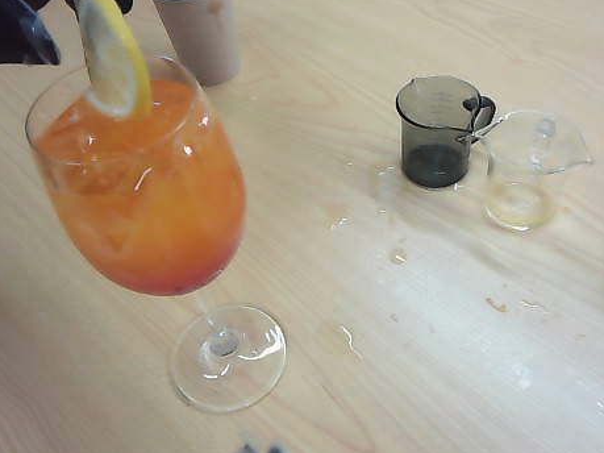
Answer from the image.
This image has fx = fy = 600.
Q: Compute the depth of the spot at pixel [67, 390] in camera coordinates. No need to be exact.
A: 38 centimetres
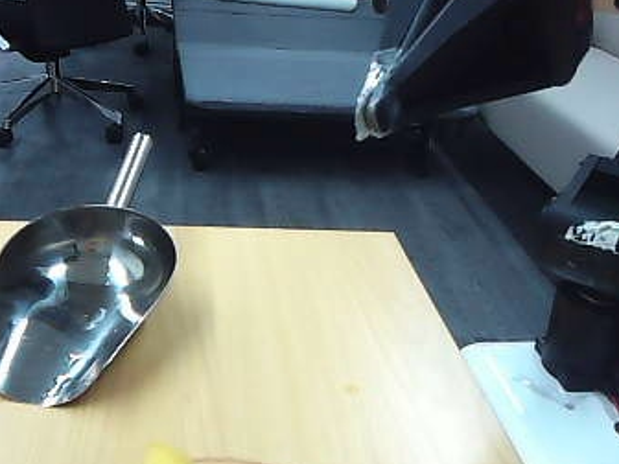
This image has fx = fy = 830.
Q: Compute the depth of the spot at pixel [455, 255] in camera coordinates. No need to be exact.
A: 250 centimetres
